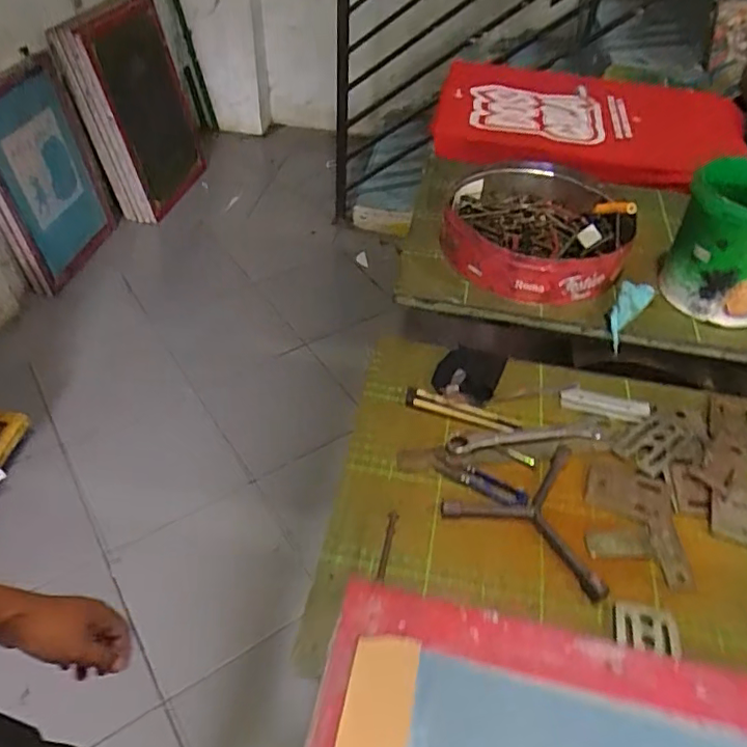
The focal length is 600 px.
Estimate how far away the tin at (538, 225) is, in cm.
86.3
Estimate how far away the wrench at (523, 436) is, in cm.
64.1
